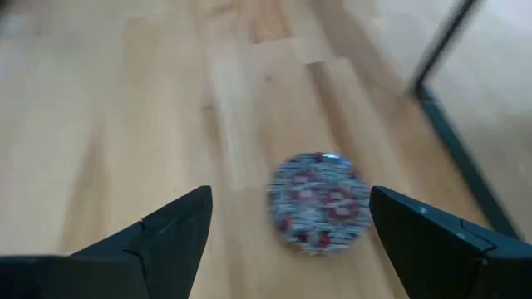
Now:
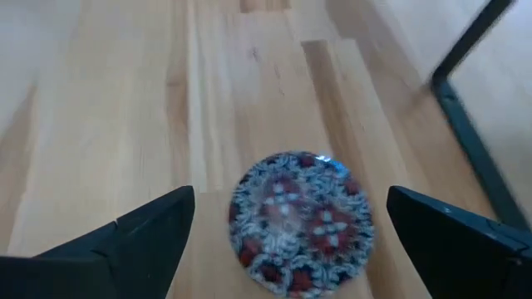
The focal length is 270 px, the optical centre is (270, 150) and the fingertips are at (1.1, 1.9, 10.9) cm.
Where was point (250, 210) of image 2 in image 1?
[284, 196]
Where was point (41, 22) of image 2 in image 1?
[94, 69]
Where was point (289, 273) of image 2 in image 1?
[316, 235]
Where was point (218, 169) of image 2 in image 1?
[251, 170]
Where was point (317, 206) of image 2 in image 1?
[330, 189]
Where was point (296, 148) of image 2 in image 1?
[309, 149]
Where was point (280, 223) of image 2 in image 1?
[305, 202]
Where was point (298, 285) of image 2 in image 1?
[322, 242]
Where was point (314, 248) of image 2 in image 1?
[331, 217]
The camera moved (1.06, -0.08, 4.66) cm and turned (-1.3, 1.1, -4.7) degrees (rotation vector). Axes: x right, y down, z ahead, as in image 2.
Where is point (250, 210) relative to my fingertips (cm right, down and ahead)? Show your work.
In image 1: (284, 196)
Lens distortion: small
With the camera's turn undone = (284, 196) rotated by (1.3, -1.1, 4.7) degrees = (275, 190)
Parallax in x = 275 − 250 = 25 px
Pixels from centre = 275 − 270 = 5 px
Depth = (focal length × move right − pixels from centre × move ahead) / parallax = (270 × 1.06 − 5 × 4.66) / 25 = (286.2 − 23.3) / 25 = 262.9 / 25 = 10.5 cm
Right of the camera = (x − centre x) × depth / focal length = (250 − 270) × 10.5 / 270 = -0.8 cm
Down from the camera = (y − centre y) × depth / focal length = (210 − 150) × 10.5 / 270 = 2.3 cm
From the fingertips = (right, down, depth) − fingertips = (-0.8, 2.3, 10.5) − (1.1, 1.9, 10.9) = (-1.9, 0.4, -0.4) cm
Between the fingers? yes
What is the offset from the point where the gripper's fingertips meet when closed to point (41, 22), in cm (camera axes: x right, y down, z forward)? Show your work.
In image 1: (94, 69)
Lens distortion: small
With the camera's turn undone = (94, 69) rotated by (1.3, -1.1, 4.7) degrees = (93, 47)
Parallax in x = 93 − 41 = 52 px
Pixels from centre = 93 − 270 = -177 px
Depth = (focal length × move right − pixels from centre × move ahead) / parallax = (270 × 1.06 − (-177) × 4.66) / 52 = (286.2 − (-824.82)) / 52 = 1111.02 / 52 = 21.4 cm
Right of the camera ≈ -18.4 cm
Down from the camera ≈ -10.2 cm
From the fingertips = (right, down, depth) − fingertips = (-18.4, -10.2, 21.4) − (1.1, 1.9, 10.9) = (-19.5, -12.1, 10.5) cm
Between the fingers? no
